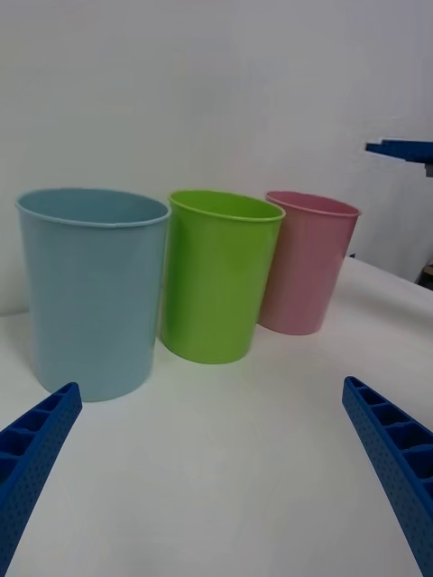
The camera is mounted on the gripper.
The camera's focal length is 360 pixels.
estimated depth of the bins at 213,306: 46.2 cm
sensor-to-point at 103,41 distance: 45.1 cm
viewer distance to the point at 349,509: 32.3 cm
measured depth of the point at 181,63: 51.9 cm
